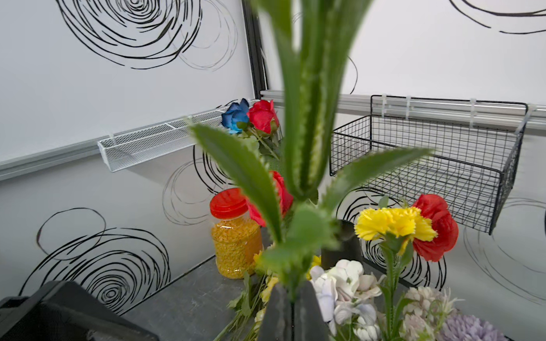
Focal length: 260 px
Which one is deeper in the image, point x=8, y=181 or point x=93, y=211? My answer is point x=93, y=211.
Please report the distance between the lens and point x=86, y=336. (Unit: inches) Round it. 8 inches, roughly.
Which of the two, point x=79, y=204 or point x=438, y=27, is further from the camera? I'd go with point x=79, y=204.
